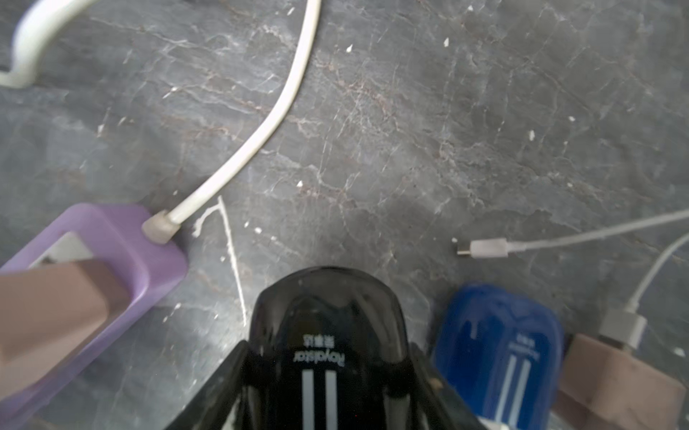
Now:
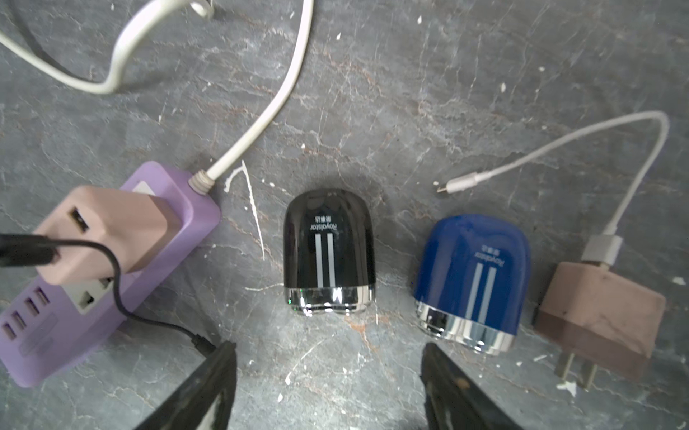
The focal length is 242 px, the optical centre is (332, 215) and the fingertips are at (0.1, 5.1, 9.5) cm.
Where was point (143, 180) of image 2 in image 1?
[71, 231]
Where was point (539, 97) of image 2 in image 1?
[567, 150]
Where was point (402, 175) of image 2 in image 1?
[418, 228]
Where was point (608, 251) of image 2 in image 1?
[632, 333]
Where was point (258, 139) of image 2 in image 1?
[242, 170]
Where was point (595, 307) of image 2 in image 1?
[622, 400]
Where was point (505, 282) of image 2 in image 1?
[538, 377]
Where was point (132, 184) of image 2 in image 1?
[54, 236]
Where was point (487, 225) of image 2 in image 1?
[519, 306]
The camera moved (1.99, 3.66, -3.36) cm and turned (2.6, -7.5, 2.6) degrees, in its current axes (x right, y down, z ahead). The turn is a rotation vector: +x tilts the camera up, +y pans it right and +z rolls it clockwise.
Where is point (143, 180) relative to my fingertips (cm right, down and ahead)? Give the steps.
In image 1: (71, 231)
Lens distortion: small
With the camera's turn undone = (71, 231) rotated by (-2.6, 7.5, -2.6) degrees = (131, 249)
Shift in y = 249 - 180 = 69 px
Pixels from centre = 249 - 215 = 34 px
Depth = (focal length × move down - pixels from centre × move ahead) / shift = (242 × 3.66 - 34 × (-3.36)) / 69 = (885.72 - (-114.24)) / 69 = 999.96 / 69 = 14.5 cm
Right of the camera ≈ -11.3 cm
Down from the camera ≈ -1.9 cm
From the fingertips = (right, down, depth) - fingertips = (-11.3, -1.9, 14.5) - (0.1, 5.1, 9.5) = (-11.4, -7.0, 5.0) cm
Between the fingers? no
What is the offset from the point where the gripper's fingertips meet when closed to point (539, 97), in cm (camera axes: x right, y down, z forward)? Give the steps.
In image 1: (567, 150)
Lens distortion: small
With the camera's turn undone = (567, 150) rotated by (-2.6, 7.5, -2.6) degrees = (630, 140)
Shift in x = 630 - 539 = 91 px
Pixels from centre = 630 - 332 = 298 px
Depth = (focal length × move right - pixels from centre × move ahead) / shift = (242 × 1.99 - 298 × (-3.36)) / 91 = (481.58 - (-1001.28)) / 91 = 1482.86 / 91 = 16.3 cm
Right of the camera ≈ 14.1 cm
Down from the camera ≈ -7.4 cm
From the fingertips = (right, down, depth) - fingertips = (14.1, -7.4, 16.3) - (0.1, 5.1, 9.5) = (14.0, -12.5, 6.8) cm
Between the fingers? no
